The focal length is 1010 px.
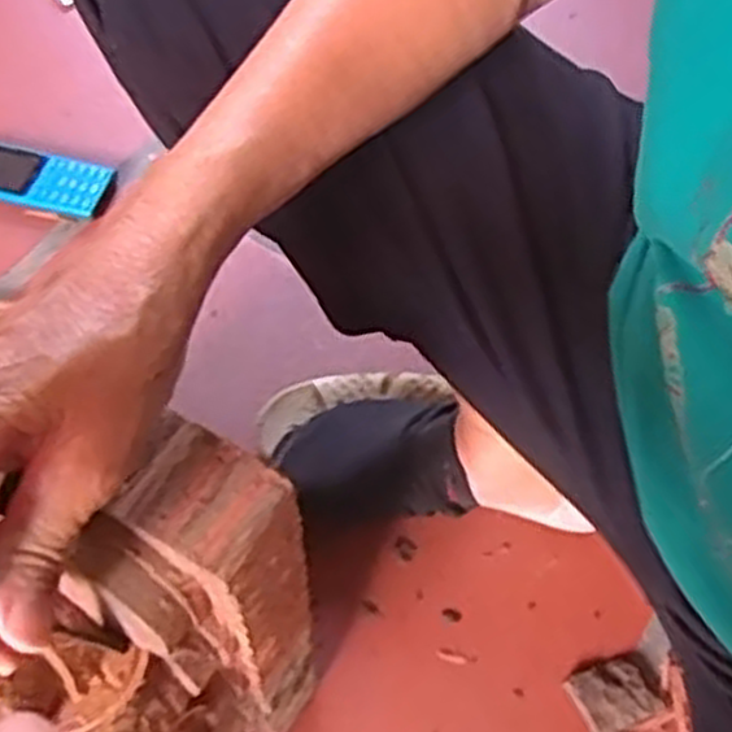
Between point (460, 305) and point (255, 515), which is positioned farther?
point (460, 305)

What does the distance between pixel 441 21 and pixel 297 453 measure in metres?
0.34

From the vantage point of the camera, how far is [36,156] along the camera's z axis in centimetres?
80.5

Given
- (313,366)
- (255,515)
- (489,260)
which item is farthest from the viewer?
(313,366)

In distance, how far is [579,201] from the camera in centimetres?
44.4

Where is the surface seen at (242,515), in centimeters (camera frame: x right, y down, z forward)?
(-4.2, 5.1, 35.2)

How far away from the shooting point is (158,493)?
35.6 cm

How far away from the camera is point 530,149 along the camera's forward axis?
17.65 inches

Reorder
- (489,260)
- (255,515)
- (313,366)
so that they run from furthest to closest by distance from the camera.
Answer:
(313,366) → (489,260) → (255,515)

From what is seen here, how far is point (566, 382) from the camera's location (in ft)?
1.47

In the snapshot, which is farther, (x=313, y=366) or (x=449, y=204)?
(x=313, y=366)

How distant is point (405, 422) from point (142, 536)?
0.30 m

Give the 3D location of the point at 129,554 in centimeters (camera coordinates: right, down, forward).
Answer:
(-8.2, 6.4, 35.6)

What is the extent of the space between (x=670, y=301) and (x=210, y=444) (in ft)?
0.55

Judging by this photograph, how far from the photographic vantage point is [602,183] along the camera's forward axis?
0.45 m

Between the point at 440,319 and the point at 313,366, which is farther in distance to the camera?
the point at 313,366

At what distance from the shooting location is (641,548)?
441 mm

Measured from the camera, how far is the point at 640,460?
0.37 meters

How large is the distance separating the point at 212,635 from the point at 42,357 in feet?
0.51

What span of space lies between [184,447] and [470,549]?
1.070 ft

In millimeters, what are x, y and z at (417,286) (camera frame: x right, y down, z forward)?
(23, -37, 452)

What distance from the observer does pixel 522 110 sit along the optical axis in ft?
1.49

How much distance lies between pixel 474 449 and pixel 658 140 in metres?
0.30
